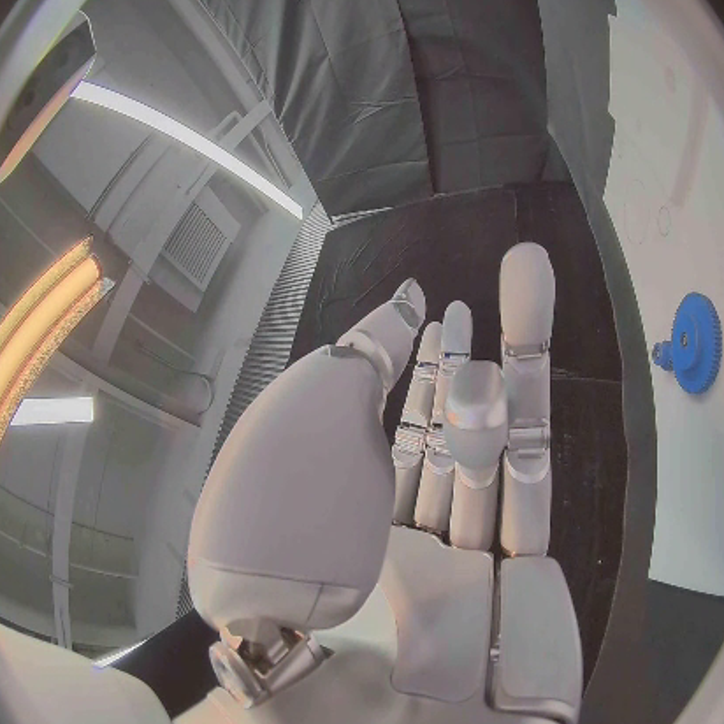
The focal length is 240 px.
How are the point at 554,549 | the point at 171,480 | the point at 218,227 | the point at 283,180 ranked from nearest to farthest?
the point at 554,549 → the point at 171,480 → the point at 218,227 → the point at 283,180

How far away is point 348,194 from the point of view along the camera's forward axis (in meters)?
1.262

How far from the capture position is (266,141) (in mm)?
1878

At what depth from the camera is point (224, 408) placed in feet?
4.837

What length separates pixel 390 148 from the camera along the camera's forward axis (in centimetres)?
101.2

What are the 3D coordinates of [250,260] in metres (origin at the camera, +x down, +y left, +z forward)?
(-0.704, 0.950, 1.857)

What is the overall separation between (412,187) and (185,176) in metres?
1.490

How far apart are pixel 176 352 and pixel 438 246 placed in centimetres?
180.4

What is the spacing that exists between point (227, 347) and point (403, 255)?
1.400 m

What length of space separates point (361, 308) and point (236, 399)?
919mm

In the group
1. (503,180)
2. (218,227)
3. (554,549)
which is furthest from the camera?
(218,227)

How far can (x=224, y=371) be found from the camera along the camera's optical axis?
5.338 ft

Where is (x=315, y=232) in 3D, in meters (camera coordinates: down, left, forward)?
(-0.708, 0.316, 1.529)

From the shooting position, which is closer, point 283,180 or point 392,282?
point 392,282

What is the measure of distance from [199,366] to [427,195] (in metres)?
1.763

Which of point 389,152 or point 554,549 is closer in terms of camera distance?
point 554,549

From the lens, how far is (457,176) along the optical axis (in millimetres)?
1062

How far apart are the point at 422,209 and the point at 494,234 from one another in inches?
15.69

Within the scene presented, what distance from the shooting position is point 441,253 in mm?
966

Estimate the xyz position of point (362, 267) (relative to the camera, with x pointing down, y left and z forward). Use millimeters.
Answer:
(-373, -4, 1145)

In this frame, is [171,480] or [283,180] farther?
[283,180]

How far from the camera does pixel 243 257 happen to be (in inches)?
72.09

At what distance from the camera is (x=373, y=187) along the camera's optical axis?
1.203 m
